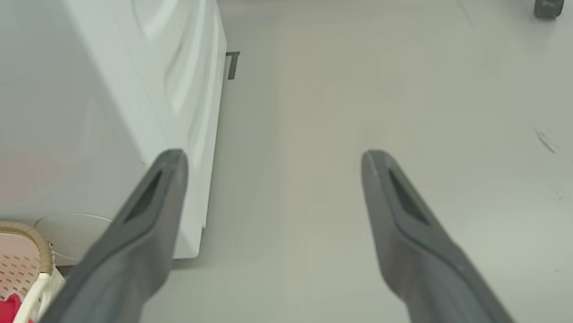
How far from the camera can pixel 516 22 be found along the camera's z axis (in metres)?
0.839

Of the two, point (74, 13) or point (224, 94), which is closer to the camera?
point (74, 13)

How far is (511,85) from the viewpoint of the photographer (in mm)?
728

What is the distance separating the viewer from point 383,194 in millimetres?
98

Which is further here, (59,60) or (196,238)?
(196,238)

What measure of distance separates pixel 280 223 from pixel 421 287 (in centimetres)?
51.6

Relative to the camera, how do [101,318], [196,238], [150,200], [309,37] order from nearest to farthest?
[101,318] < [150,200] < [196,238] < [309,37]

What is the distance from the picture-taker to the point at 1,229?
0.430 meters

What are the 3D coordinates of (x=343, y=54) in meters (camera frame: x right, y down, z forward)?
(0.097, -0.199, 0.825)

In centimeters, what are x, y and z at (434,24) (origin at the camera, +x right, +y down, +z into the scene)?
(27.2, -26.1, 85.7)

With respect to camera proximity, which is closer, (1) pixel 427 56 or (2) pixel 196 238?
(2) pixel 196 238

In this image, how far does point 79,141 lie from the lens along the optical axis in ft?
1.188

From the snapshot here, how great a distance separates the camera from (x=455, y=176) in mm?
617

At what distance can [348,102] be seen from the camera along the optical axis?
0.737 m

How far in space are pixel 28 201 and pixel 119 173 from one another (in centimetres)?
10.8

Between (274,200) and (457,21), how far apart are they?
0.522m

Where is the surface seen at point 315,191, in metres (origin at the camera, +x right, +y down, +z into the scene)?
(0.034, 0.039, 0.621)

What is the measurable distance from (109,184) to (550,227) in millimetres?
509

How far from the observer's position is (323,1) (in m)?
0.960

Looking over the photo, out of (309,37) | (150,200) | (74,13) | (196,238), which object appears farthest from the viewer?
(309,37)

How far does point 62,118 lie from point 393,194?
32.1 cm

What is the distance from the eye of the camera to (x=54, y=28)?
282mm

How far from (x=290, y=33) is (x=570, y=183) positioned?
1.795 feet
